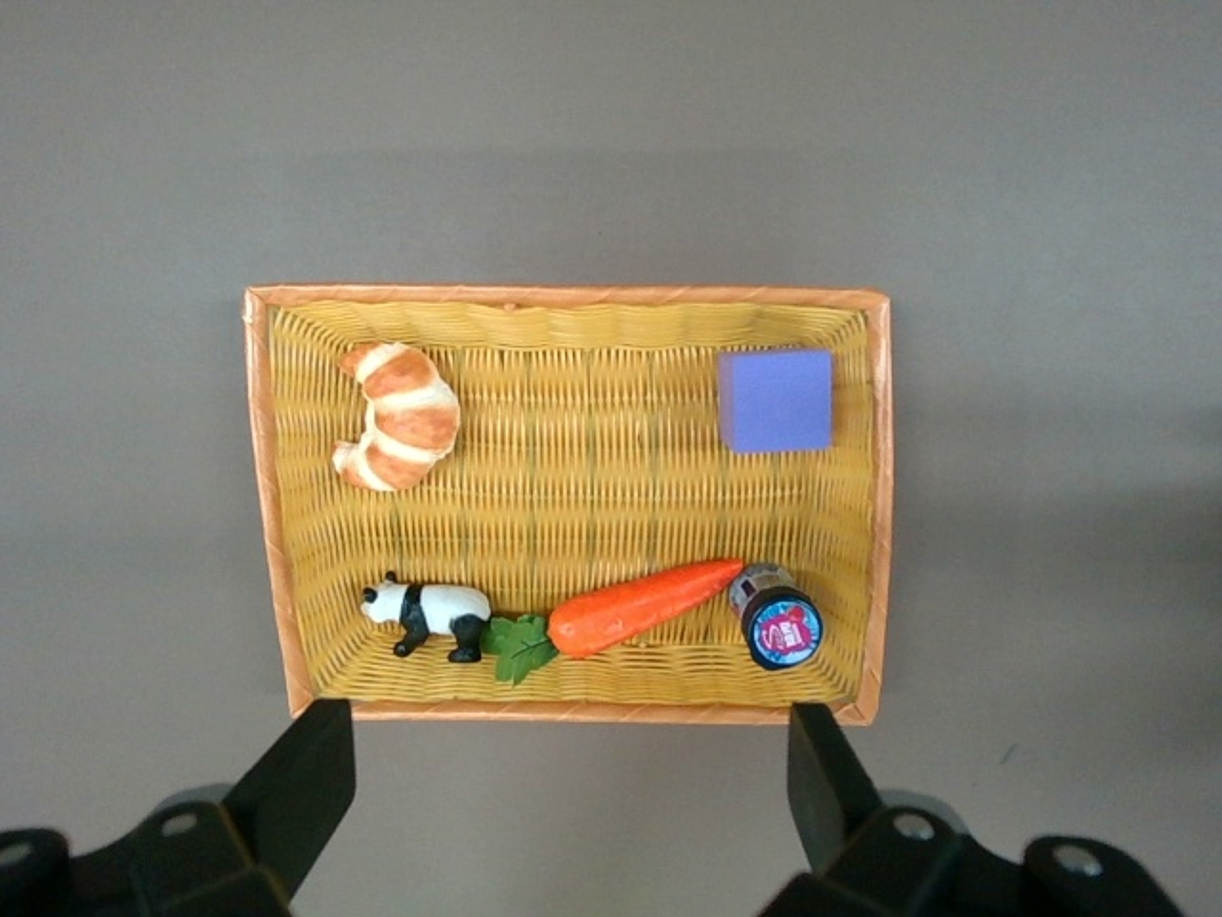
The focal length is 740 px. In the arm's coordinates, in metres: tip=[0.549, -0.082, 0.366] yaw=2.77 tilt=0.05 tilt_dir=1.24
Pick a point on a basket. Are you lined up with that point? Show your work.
Basket: at (592, 476)
Going straight down, the gripper lands at: (601, 485)
Error right in the picture ≈ -0.006 m
Error up in the picture ≈ 0.006 m
Picture right, in the arm's axes = (cos(yaw), sin(yaw)) = (cos(2.77), sin(2.77)) = (-0.932, 0.363)
Picture up, in the arm's axes = (-sin(yaw), cos(yaw)) = (-0.363, -0.932)
Move = error right × picture right + error up × picture up = -0.006 × (-0.932, 0.363) + 0.006 × (-0.363, -0.932) = (0.003, -0.008) m
Target = tip + move = (0.549, -0.082) + (0.003, -0.008) = (0.552, -0.090) m
Distance to move = √(0.003² + (-0.008)²) = 0.009 m
Lined up (within 0.02 m)? 0.009 < 0.02, so yes
